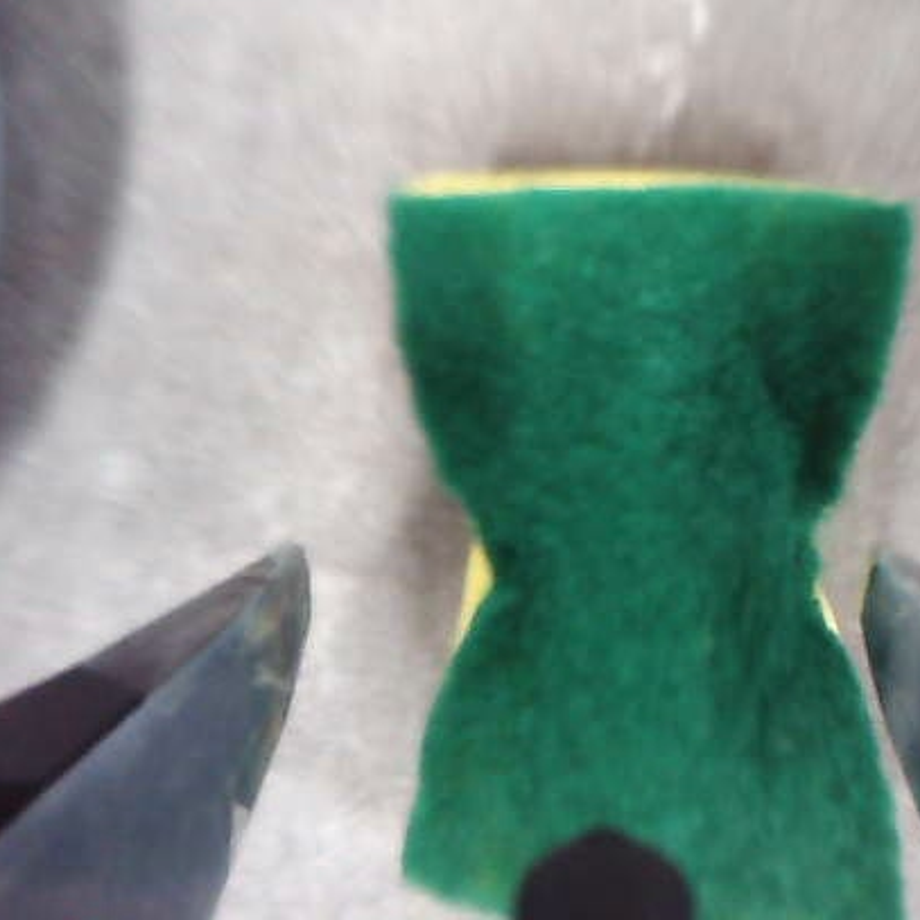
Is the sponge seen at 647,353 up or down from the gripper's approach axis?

It's up in the gripper's frame.

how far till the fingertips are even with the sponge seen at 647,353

About 1.0 cm along the axis.

